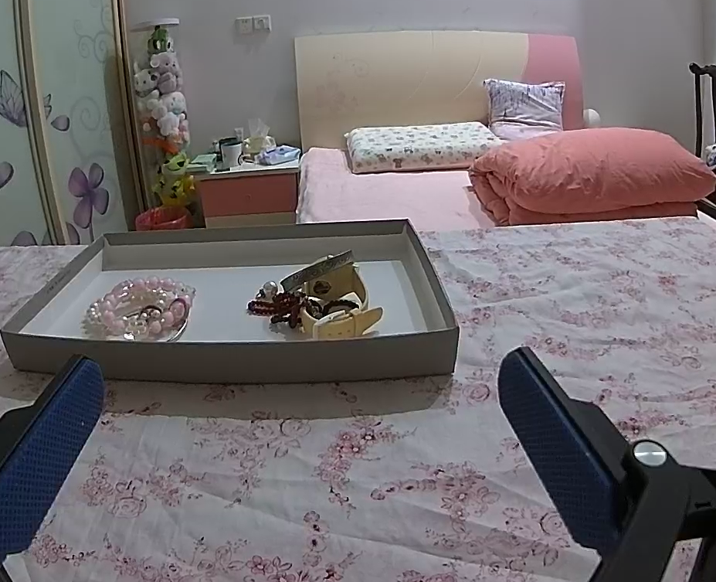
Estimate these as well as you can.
From the camera, how far is the cream strap watch at (342,312)? Reply in plain English. Its depth is about 33.7cm.
Looking at this photo, what's the depth of the floral cloth at (303,529)? Reply in plain English. 20.6cm or so.
how far away is the bed at (458,181) from the shallow grey tray at (226,362)
Reply in plain English. roughly 157.4cm
Checking: how far is the floral cloth at (303,529) from the cream strap watch at (342,312)? Reply in plain English. Just about 16.4cm.
Does the bed at (458,181) lie beyond 300cm of the camera? No.
Which one is more in the foreground, the shallow grey tray at (226,362) or the spot at pixel (55,128)? Reply in plain English. The shallow grey tray at (226,362) sits closer.
